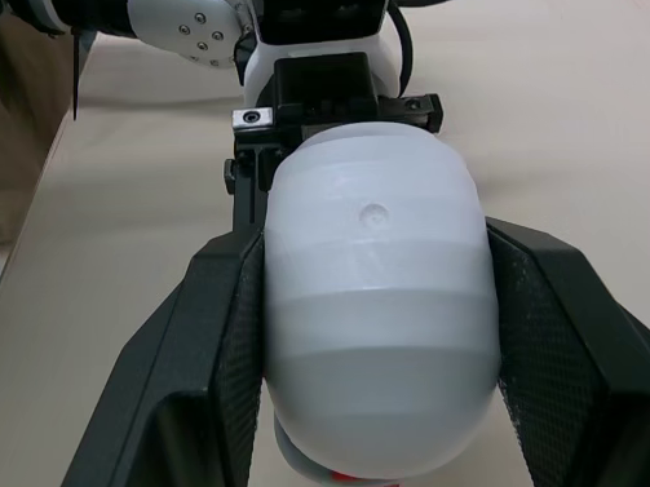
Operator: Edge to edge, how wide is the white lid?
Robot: About 3.8 cm.
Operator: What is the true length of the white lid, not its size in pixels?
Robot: About 6.3 cm.
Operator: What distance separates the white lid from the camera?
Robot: About 7.7 cm.
